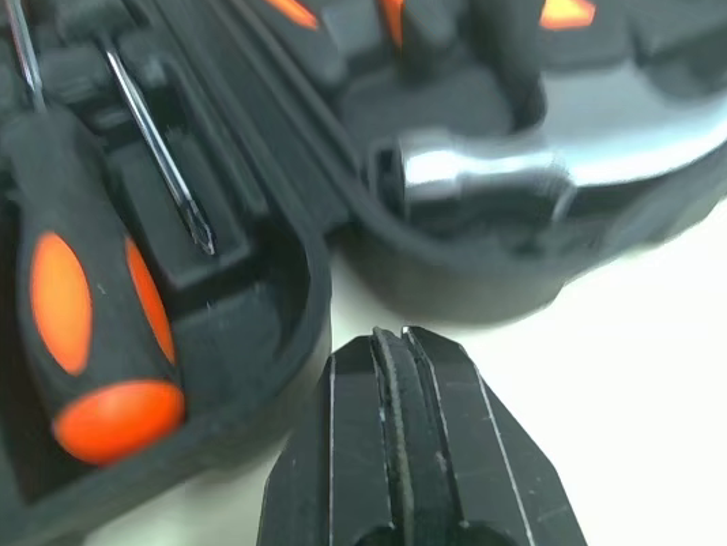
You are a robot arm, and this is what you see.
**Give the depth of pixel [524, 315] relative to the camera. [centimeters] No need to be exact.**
12

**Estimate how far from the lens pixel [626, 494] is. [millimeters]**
99

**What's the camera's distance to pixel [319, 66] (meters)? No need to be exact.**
0.14

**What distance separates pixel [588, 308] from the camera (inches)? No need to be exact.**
5

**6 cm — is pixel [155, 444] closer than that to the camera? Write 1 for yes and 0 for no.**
0

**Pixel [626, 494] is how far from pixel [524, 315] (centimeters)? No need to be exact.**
4

